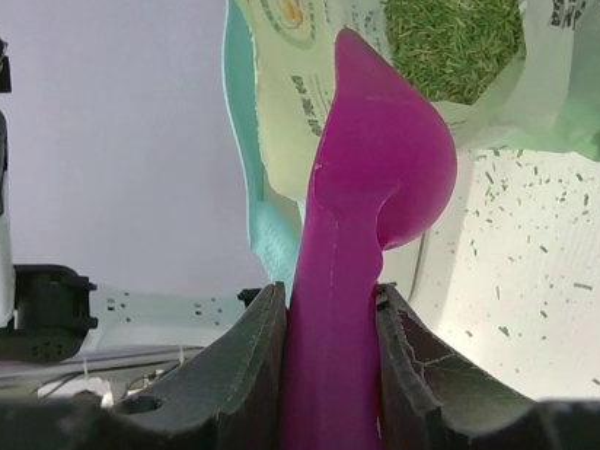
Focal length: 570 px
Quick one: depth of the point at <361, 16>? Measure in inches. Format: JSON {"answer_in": 14.8}
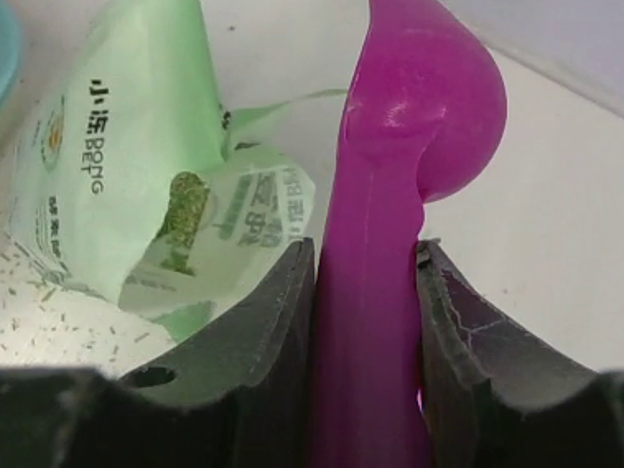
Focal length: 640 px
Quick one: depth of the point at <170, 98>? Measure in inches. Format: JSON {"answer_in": 14.1}
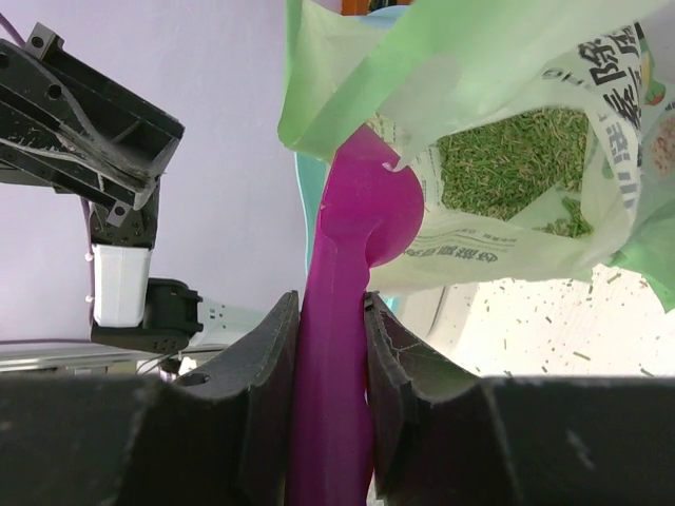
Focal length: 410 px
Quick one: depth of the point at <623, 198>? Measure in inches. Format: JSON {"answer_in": 6.8}
